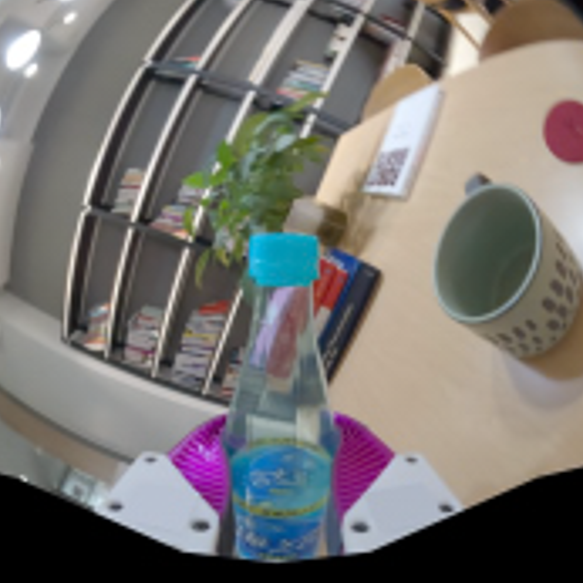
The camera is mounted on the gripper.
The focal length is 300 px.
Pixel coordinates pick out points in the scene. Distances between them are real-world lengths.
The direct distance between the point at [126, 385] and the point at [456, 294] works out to 228cm.
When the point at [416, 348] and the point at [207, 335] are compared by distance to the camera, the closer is the point at [416, 348].
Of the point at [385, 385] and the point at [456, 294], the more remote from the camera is the point at [385, 385].
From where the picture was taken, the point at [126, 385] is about 188cm away.
